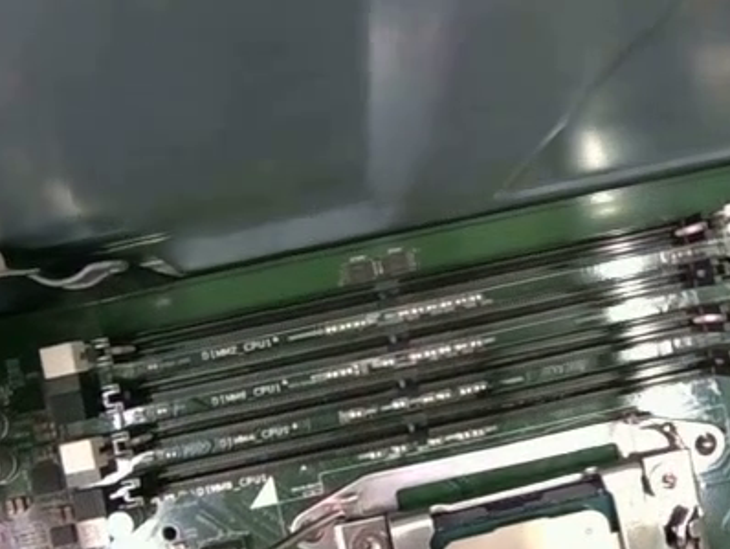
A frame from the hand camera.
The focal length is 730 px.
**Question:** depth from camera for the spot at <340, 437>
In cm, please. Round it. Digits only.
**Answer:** 16

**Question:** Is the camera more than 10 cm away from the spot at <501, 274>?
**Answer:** Yes.

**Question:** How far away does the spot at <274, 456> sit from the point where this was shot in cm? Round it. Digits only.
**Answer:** 16

